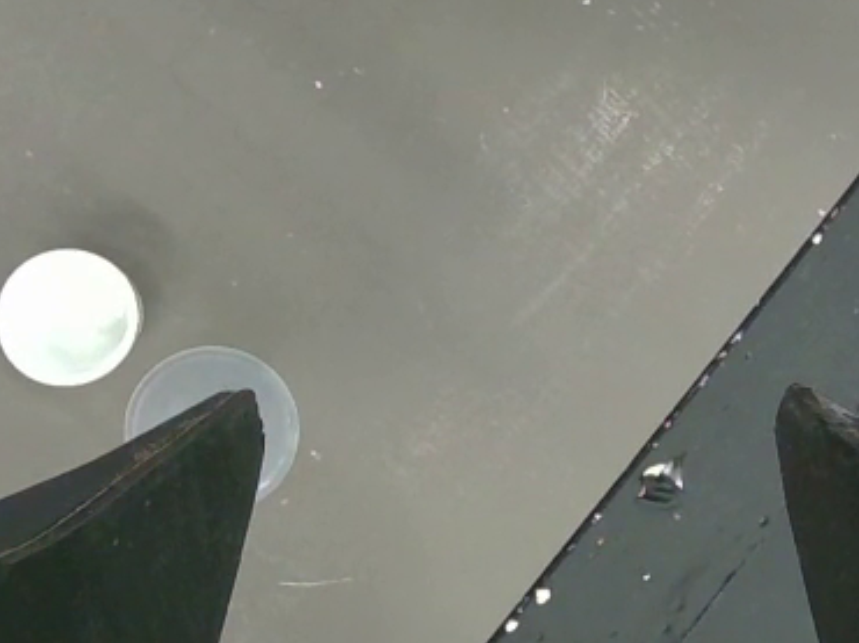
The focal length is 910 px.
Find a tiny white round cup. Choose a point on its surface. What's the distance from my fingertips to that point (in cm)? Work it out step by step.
Where the fingertips would meet: at (514, 413), depth ≈ 14.9 cm
Tiny white round cup: at (66, 307), depth ≈ 30.6 cm
Ahead = object depth - fingertip depth = 30.6 - 14.9 = 15.7 cm
Right of the fingertips ≈ -15.1 cm
Down from the fingertips ≈ -1.5 cm
Distance = sqrt(ahead^2 + right^2 + down^2) = sqrt(15.7^2 + (-15.1)^2 + (-1.5)^2) = 21.8 cm
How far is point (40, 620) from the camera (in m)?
0.08
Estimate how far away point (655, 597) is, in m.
0.37
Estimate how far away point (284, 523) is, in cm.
35.1
